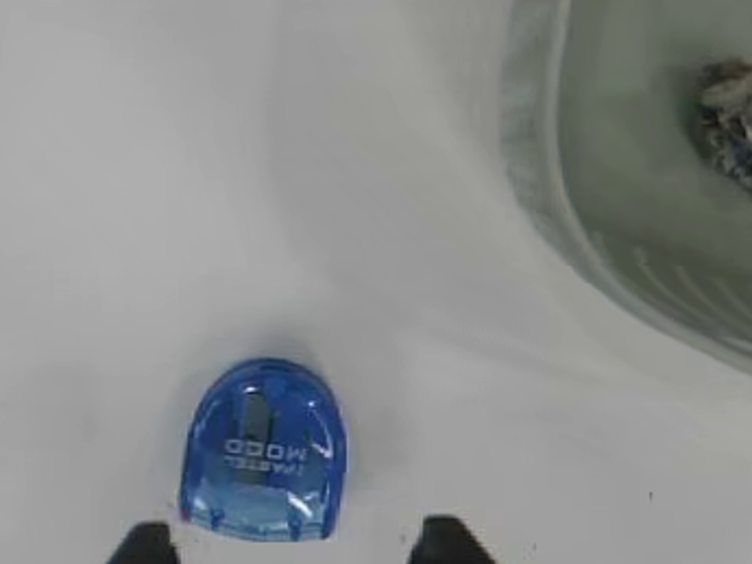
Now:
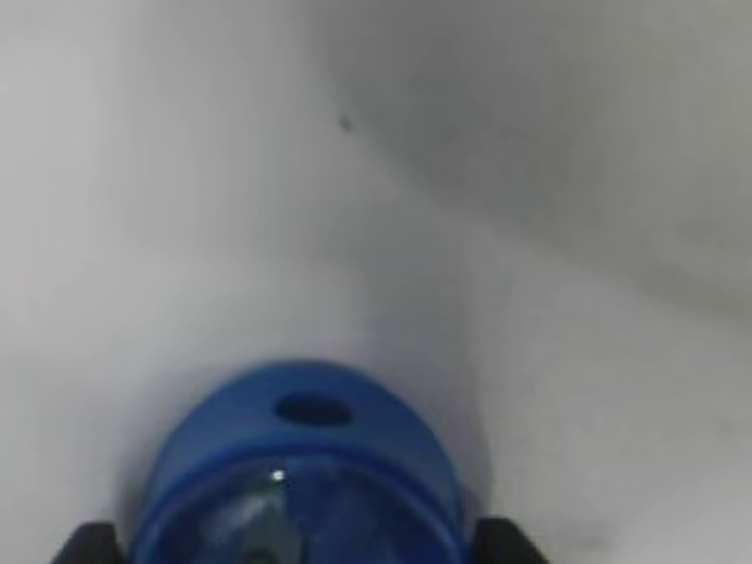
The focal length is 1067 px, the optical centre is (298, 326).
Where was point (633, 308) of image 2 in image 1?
[412, 336]
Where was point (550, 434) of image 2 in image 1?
[377, 398]
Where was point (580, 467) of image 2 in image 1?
[392, 416]
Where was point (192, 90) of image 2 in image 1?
[218, 230]
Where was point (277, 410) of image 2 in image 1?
[248, 367]
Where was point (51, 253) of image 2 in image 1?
[150, 300]
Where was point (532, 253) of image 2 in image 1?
[365, 308]
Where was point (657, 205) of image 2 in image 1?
[419, 288]
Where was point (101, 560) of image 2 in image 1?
on the gripper
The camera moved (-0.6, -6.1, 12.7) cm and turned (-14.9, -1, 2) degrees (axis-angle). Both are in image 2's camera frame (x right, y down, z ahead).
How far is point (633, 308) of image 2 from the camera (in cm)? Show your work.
In image 1: (412, 336)
Lens distortion: small
Corrected for the turn = (412, 336) rotated by (14.9, 1, -2) degrees = (430, 48)
Shift in y = 48 - 308 = -260 px
Pixels from centre = 48 - 326 = -278 px
Depth = (focal length * move down - pixels from centre * move ahead) / shift = (1067 * (-6.1) - (-278) * 12.7) / (-260) = (-6508.7 - (-3530.6)) / (-260) = -2978.1 / (-260) = 11.5 cm
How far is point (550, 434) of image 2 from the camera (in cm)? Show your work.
In image 1: (377, 398)
Lens distortion: small
Corrected for the turn = (377, 398) rotated by (14.9, 1, -2) degrees = (395, 115)
Shift in y = 115 - 434 = -319 px
Pixels from centre = 115 - 326 = -211 px
Depth = (focal length * move down - pixels from centre * move ahead) / shift = (1067 * (-6.1) - (-211) * 12.7) / (-319) = (-6508.7 - (-2679.7)) / (-319) = -3829 / (-319) = 12.0 cm
